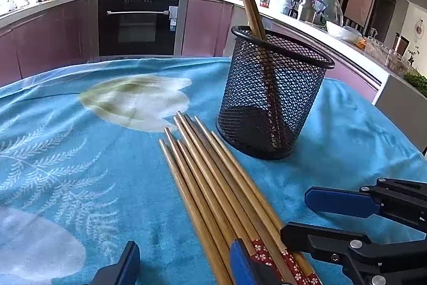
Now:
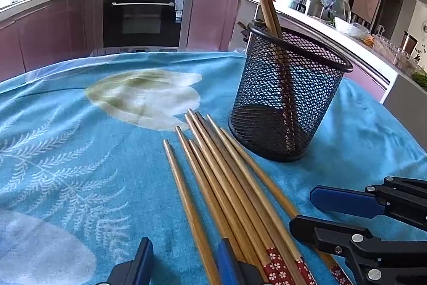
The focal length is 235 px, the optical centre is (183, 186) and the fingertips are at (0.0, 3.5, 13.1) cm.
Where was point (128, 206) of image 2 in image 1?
[117, 202]
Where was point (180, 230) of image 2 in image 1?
[167, 224]
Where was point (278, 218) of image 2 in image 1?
[265, 215]
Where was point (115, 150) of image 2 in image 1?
[106, 150]
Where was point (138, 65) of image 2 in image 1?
[130, 71]
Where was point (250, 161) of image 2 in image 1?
[237, 160]
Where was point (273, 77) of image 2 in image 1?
[258, 78]
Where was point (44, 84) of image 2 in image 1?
[40, 90]
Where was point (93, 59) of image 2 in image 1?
[87, 66]
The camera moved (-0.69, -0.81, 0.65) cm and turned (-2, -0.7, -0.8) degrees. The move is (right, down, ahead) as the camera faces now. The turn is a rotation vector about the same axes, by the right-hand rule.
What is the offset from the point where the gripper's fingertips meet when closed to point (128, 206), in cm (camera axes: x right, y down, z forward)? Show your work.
Same point in image 1: (117, 202)
Lens distortion: small
Corrected for the turn = (117, 202) rotated by (2, 0.7, 0.8) degrees = (120, 193)
Disparity in y = 193 − 206 = -13 px
Pixels from centre = 193 − 186 = 7 px
Depth = (focal length × move down − pixels from centre × move ahead) ÷ disparity = (235 × (-0.81) − 7 × 0.65) ÷ (-13) = (-190.35 − 4.55) ÷ (-13) = -194.9 ÷ (-13) = 15.0 cm
Right of the camera = (x − centre x) × depth ÷ focal length = (128 − 183) × 15.0 ÷ 235 = -3.5 cm
Down from the camera = (y − centre y) × depth ÷ focal length = (206 − 186) × 15.0 ÷ 235 = 1.3 cm
Offset = (right, down, depth) − fingertips = (-3.5, 1.3, 15.0) − (0.0, 3.5, 13.1) = (-3.5, -2.2, 1.9) cm
Between the fingers? no
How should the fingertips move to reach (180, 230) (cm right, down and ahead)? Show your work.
Same point in image 1: (167, 224)
Lens distortion: small
Corrected for the turn = (167, 224) rotated by (2, 0.7, 0.8) degrees = (169, 215)
Disparity in y = 215 − 230 = -15 px
Pixels from centre = 215 − 186 = 29 px
Depth = (focal length × move down − pixels from centre × move ahead) ÷ disparity = (235 × (-0.81) − 29 × 0.65) ÷ (-15) = (-190.35 − 18.85) ÷ (-15) = -209.2 ÷ (-15) = 13.9 cm
Right of the camera = (x − centre x) × depth ÷ focal length = (180 − 183) × 13.9 ÷ 235 = -0.2 cm
Down from the camera = (y − centre y) × depth ÷ focal length = (230 − 186) × 13.9 ÷ 235 = 2.6 cm
Offset = (right, down, depth) − fingertips = (-0.2, 2.6, 13.9) − (0.0, 3.5, 13.1) = (-0.2, -0.9, 0.8) cm
Between the fingers? maybe
